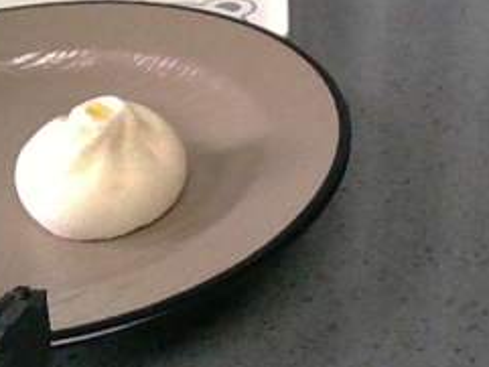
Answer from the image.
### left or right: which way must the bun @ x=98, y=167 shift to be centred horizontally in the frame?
right

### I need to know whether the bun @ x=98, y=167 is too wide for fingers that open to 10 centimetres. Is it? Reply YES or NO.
NO.

